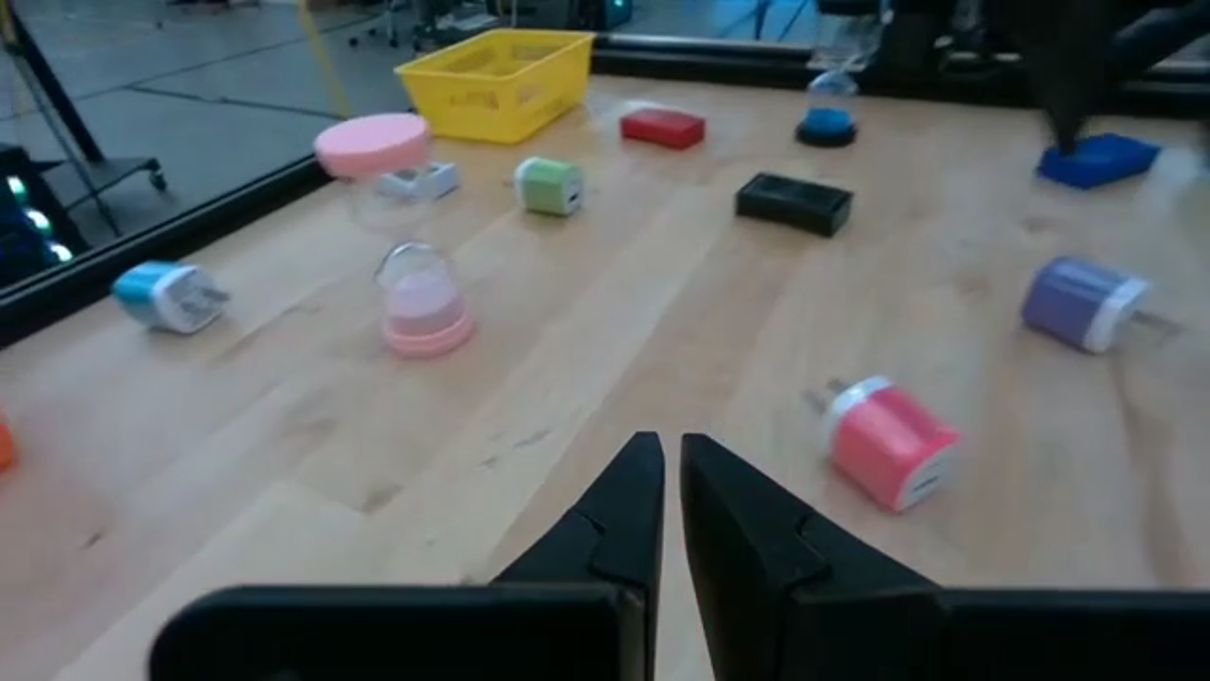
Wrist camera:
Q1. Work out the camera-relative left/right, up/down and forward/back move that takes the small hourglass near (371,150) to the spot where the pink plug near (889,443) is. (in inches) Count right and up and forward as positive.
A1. (7.0, -4.1, -1.3)

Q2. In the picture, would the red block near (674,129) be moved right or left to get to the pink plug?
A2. right

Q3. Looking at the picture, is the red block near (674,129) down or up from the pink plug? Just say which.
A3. up

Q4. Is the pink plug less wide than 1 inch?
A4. No.

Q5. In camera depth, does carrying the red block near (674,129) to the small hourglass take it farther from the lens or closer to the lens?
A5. closer

